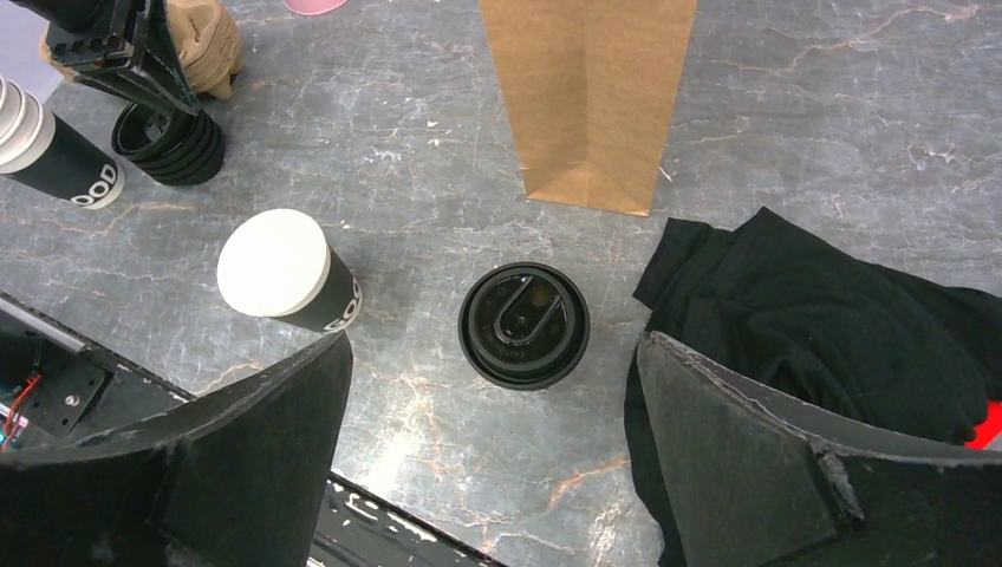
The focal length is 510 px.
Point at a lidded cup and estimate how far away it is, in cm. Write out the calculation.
Position in the image: (524, 325)
Opposite edges: (524, 262), (524, 390)
Span in the image = 390 - 262 = 128 px
Real span ≈ 8.5 cm
Depth = focal length * real span / span in the image = 510 * 8.5 / 128 = 33.9 cm
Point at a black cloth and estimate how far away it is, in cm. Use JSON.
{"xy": [815, 319], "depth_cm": 36.3}
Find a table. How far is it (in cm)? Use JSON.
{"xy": [390, 154], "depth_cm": 54.3}
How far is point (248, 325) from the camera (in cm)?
49.7
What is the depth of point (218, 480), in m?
0.079
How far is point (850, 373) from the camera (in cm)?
34.0
